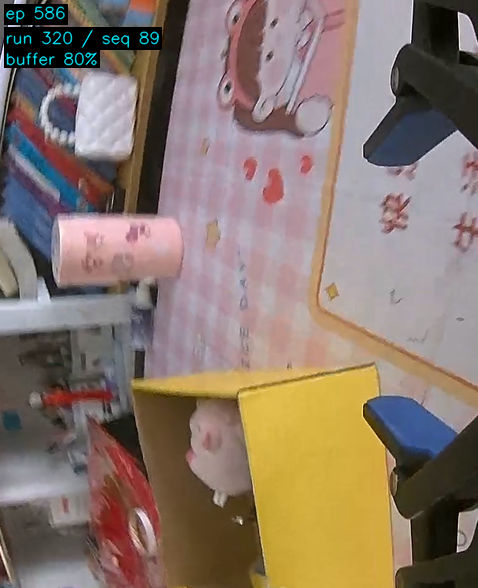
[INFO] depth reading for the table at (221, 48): 50.6 cm
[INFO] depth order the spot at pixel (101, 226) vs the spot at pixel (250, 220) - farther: the spot at pixel (101, 226)
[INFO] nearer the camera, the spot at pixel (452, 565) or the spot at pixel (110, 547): the spot at pixel (452, 565)
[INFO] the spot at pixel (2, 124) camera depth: 60.1 cm
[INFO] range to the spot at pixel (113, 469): 74.1 cm
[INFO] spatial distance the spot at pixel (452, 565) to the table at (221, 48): 56.3 cm
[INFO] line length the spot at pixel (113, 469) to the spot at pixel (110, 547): 21.1 cm
